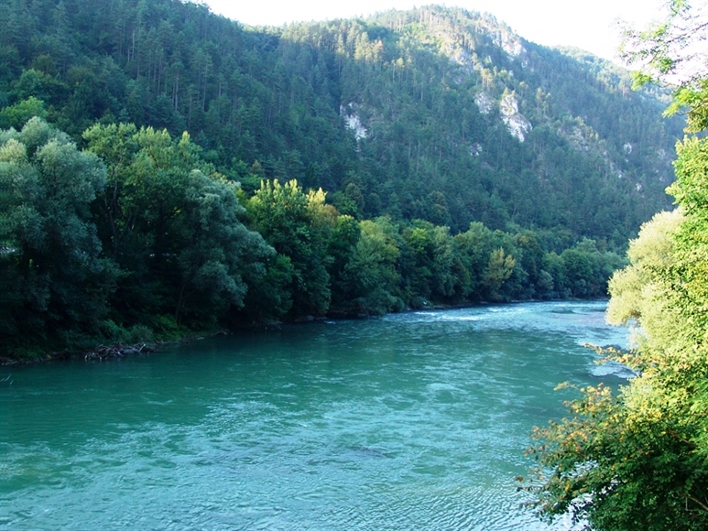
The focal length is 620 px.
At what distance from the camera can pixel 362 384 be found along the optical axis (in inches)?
1255

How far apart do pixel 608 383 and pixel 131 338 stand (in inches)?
1157

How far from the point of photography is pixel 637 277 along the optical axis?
4075cm

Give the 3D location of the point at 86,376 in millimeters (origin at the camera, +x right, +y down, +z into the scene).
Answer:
(-13725, 5711, 31906)

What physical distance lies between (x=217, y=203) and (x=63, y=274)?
44.7ft

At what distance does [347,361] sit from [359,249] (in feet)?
121

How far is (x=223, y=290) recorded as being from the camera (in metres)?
49.6

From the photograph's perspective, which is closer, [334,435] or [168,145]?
[334,435]

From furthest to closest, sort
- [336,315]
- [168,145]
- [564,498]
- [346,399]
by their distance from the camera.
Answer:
[336,315] > [168,145] > [346,399] > [564,498]

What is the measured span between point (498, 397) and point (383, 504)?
13836 millimetres

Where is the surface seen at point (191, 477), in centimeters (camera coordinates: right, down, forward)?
(-475, 622, 1823)

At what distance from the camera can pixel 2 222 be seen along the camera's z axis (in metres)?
31.7

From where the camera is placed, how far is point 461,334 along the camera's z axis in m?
53.8

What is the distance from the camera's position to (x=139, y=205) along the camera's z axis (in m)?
45.4

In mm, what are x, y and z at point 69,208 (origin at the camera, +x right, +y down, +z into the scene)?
(-16065, -3228, 35062)

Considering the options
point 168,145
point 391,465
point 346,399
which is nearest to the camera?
point 391,465

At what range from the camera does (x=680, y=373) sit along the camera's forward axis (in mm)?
10852

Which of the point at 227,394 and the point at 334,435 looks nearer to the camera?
the point at 334,435

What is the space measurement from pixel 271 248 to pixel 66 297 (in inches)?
781

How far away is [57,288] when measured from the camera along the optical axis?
35625 mm

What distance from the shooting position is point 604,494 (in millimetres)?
10703

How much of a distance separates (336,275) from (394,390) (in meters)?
41.3

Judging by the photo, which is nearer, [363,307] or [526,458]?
[526,458]
